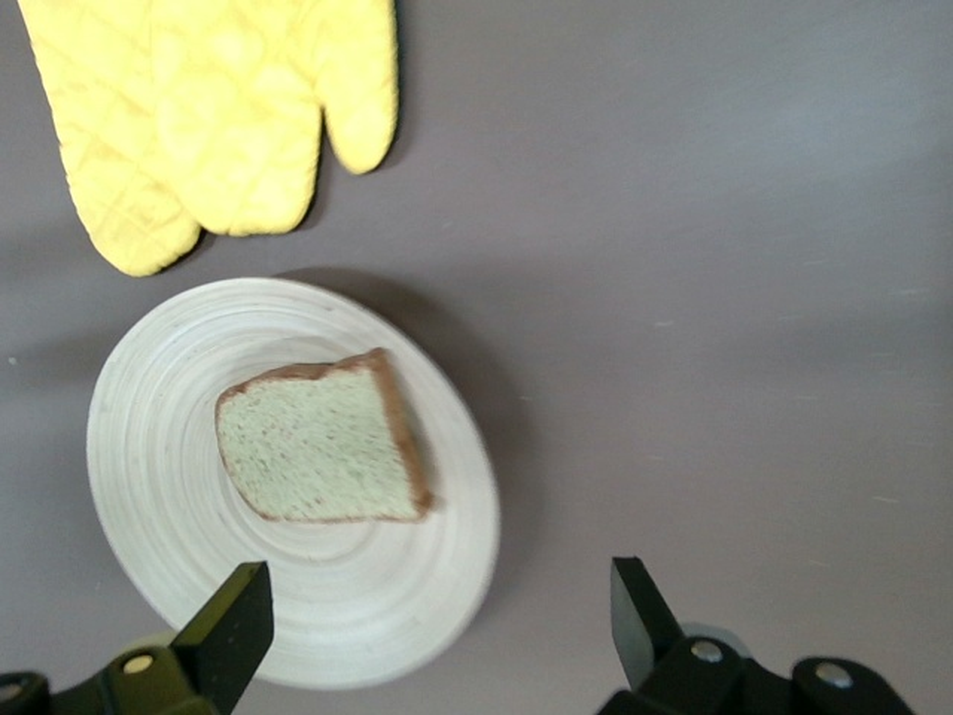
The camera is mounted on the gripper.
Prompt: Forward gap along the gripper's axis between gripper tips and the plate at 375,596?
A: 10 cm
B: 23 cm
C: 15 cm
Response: B

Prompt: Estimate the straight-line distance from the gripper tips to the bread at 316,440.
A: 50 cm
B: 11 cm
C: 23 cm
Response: C

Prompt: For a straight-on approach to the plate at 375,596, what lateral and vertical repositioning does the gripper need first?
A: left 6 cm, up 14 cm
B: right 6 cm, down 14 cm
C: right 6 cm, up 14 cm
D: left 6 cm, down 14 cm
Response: D

